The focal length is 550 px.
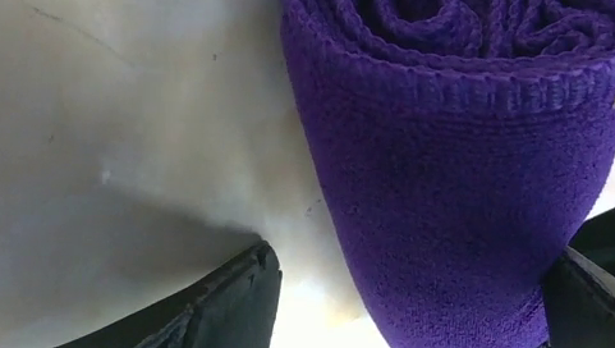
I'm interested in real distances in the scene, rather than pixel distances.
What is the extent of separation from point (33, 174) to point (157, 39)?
0.032 metres

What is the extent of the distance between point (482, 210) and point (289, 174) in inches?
2.36

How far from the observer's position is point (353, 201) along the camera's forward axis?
0.115m

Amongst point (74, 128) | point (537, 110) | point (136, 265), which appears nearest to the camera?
point (537, 110)

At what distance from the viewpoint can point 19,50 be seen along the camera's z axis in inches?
3.76

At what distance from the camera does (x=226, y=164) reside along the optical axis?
0.133 metres

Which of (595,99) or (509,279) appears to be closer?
(595,99)

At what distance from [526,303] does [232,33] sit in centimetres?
9.4

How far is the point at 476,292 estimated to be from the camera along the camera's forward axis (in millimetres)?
123

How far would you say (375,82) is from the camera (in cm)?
9.2

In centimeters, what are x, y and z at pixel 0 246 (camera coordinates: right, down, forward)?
(-5.3, 1.3, 10.8)

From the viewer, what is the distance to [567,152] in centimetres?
9.3

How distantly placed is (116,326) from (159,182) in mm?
37

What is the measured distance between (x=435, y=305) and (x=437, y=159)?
47 millimetres

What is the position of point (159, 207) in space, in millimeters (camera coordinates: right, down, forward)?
(-31, 7, 127)

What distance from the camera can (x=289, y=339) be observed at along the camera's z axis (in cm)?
18.4

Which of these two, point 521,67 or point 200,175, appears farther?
point 200,175

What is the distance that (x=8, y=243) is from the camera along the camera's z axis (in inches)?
4.29

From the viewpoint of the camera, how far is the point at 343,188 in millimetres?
115

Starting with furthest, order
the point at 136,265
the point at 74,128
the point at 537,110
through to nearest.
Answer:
the point at 136,265
the point at 74,128
the point at 537,110

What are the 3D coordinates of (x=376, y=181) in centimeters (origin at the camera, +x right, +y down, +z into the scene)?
(1.4, 0.1, 10.6)
